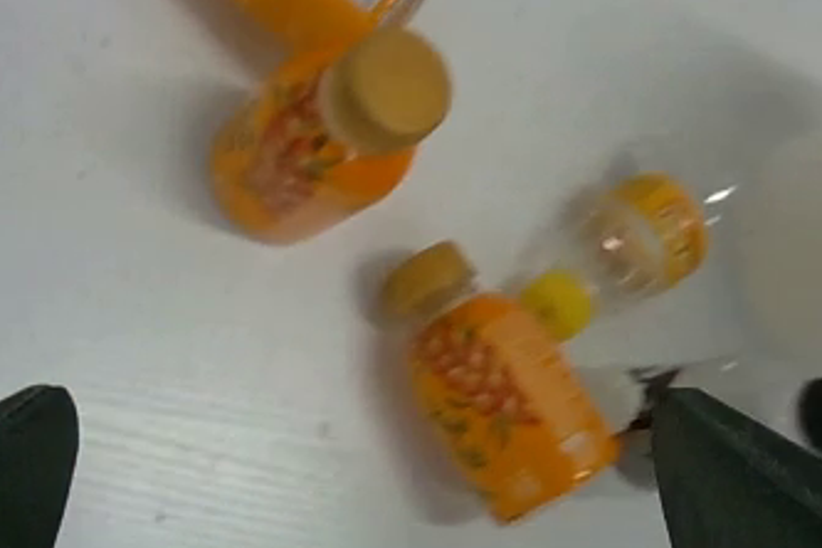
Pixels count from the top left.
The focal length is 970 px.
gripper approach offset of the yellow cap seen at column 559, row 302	0.200 m
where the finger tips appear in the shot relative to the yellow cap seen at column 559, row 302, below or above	below
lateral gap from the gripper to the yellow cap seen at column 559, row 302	right: 0.080 m
